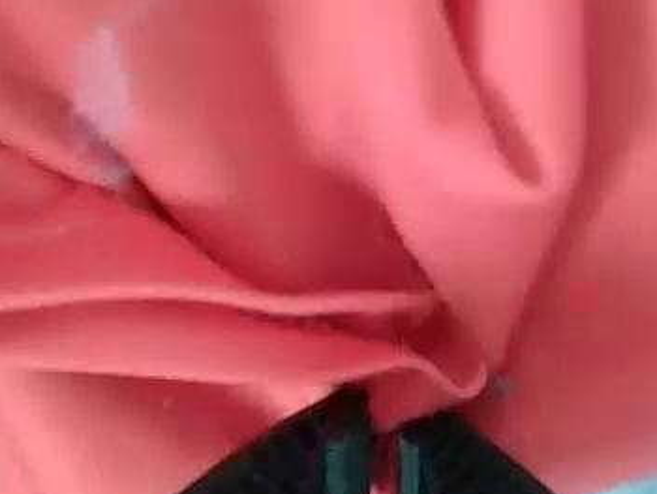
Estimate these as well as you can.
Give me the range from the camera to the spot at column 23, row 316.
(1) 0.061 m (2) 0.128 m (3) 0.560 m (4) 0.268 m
(2) 0.128 m
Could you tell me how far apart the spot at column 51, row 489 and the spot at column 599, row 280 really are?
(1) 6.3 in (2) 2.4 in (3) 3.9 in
(3) 3.9 in
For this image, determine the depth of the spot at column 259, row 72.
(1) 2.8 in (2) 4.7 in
(2) 4.7 in
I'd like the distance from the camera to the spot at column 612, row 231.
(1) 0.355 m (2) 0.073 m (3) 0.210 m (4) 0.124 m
(4) 0.124 m
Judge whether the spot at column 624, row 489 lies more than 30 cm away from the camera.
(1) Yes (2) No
(2) No
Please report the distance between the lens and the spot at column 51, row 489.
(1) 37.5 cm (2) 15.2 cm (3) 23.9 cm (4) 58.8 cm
(2) 15.2 cm
